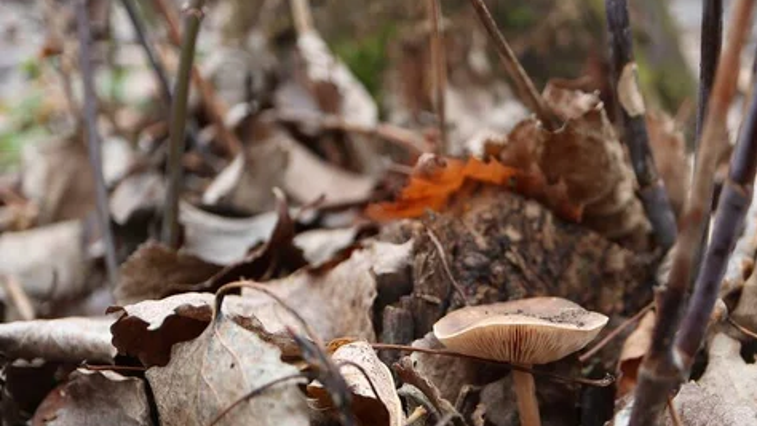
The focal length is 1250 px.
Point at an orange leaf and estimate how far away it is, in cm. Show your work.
Pixel: (439, 187)
Edge pixels: (368, 216), (513, 168)
Apparent size = sqrt((513 - 368)^2 + (216 - 168)^2) = 153 px
Actual size: about 5.0 cm
Distance from the camera = focal length * actual size / apparent size = 1250 * 5.0 / 153 = 40.8 cm
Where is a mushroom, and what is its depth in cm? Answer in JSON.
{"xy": [523, 348], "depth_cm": 34.1}
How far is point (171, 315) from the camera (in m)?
0.338
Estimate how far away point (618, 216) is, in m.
0.425
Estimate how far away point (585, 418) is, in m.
0.374
